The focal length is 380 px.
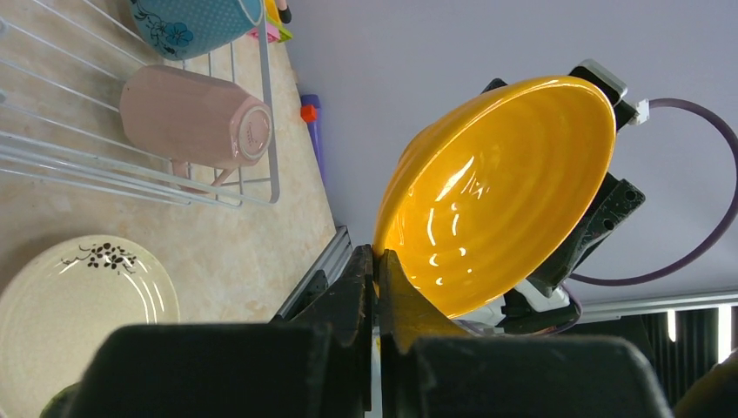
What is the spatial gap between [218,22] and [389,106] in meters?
0.50

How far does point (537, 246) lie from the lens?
0.631 feet

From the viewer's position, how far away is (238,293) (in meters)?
0.48

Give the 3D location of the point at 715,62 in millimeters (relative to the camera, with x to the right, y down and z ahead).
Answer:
(639, -275, 698)

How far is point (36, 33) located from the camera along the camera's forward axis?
0.965 ft

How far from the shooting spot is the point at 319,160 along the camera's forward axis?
861 millimetres

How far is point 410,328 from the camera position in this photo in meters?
0.07

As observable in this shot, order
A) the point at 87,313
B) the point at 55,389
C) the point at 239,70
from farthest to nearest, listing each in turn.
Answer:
the point at 239,70
the point at 87,313
the point at 55,389

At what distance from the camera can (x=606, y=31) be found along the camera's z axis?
2.327 ft

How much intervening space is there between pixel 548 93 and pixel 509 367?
0.14 meters

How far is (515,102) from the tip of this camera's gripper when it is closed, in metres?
0.08

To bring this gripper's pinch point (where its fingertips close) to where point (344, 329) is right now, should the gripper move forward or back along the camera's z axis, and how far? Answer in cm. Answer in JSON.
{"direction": "back", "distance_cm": 7.8}

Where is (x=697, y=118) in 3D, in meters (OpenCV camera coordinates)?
(0.638, -0.178, 0.735)

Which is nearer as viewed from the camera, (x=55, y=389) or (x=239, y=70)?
(x=55, y=389)

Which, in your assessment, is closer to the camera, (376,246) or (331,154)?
(376,246)

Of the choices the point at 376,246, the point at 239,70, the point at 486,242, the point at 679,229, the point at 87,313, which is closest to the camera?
the point at 376,246

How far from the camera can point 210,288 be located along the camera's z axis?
1.430ft

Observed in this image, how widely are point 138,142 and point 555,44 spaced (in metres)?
0.74

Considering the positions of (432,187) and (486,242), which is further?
(486,242)

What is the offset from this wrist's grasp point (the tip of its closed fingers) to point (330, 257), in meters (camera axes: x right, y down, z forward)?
(-0.096, 0.084, 0.654)

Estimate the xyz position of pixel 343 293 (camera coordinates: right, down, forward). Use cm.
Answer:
(-0.8, 2.1, 9.5)

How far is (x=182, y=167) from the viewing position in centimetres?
39.2

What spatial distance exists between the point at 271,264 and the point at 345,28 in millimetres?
517

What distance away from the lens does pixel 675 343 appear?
1947mm

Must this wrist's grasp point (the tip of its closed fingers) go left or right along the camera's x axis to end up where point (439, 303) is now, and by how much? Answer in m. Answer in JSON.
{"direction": "right", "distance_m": 0.032}

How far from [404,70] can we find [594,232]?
0.63 metres

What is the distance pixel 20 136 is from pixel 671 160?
1.00m
